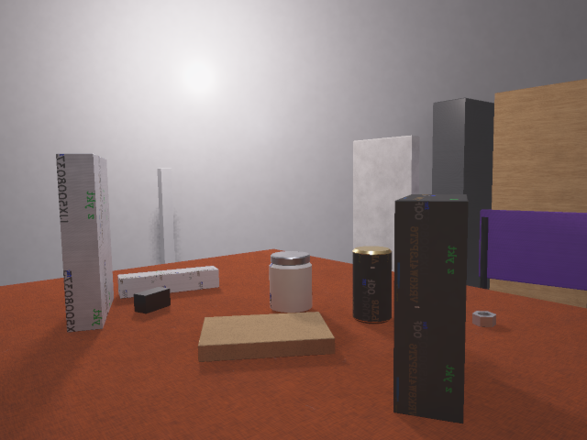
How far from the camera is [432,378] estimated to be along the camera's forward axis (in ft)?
1.490

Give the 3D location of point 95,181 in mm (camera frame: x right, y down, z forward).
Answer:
(-321, -63, 741)

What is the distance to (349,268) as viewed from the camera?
121.8cm

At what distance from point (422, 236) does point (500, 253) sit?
62.02 inches

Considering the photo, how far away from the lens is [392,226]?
193.5 cm

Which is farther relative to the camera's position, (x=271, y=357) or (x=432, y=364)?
(x=271, y=357)

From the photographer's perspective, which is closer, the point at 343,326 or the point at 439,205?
the point at 439,205

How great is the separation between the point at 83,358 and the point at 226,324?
0.200 metres

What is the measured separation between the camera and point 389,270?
754 mm

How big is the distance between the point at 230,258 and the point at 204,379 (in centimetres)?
83.4

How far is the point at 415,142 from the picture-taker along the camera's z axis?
6.054 feet

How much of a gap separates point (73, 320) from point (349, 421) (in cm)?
49.8

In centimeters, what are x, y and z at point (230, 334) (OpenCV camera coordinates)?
(-8.9, 16.3, 64.9)

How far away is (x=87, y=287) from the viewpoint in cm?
73.7

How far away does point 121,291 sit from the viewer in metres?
0.937

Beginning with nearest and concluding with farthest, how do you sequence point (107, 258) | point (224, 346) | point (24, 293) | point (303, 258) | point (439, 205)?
point (439, 205) < point (224, 346) < point (303, 258) < point (107, 258) < point (24, 293)

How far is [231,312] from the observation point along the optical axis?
834 mm
